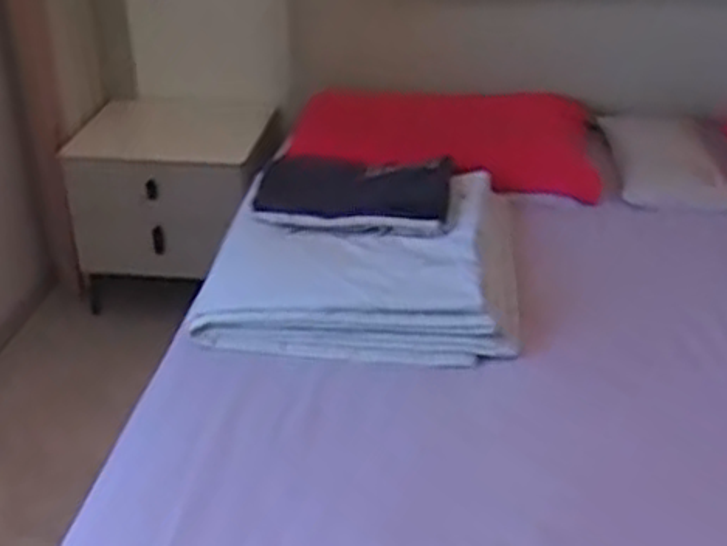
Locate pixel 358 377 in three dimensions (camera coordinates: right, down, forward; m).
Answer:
(-0.007, 0.166, 1.529)

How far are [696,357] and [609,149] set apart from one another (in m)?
0.844

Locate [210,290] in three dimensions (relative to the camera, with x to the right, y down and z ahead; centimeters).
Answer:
(-27.0, 3.1, 169.9)

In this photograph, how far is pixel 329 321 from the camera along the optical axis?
5.180 feet

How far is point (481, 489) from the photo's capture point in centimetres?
137.9

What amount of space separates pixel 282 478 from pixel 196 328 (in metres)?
0.417

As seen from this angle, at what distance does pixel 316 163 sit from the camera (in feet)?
6.480

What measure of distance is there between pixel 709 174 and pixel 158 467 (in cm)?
148.2

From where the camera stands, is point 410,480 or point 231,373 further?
point 231,373

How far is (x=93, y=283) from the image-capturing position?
2830 millimetres

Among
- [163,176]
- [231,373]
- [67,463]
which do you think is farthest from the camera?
[163,176]

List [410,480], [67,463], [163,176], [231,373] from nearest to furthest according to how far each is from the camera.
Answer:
[410,480] < [231,373] < [67,463] < [163,176]

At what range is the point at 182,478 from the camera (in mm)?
1263

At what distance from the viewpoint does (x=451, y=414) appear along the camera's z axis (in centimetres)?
148.6

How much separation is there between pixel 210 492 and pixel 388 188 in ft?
3.031

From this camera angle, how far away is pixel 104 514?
49.57 inches

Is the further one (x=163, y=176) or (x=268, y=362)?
(x=163, y=176)

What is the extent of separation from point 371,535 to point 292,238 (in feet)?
2.286

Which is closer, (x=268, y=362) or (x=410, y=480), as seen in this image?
(x=410, y=480)

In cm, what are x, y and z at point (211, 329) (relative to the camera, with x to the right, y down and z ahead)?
(-25.3, 9.4, 160.6)

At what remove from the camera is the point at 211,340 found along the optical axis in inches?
62.74

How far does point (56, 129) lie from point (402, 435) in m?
1.636

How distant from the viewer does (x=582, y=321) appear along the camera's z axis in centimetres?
181.8
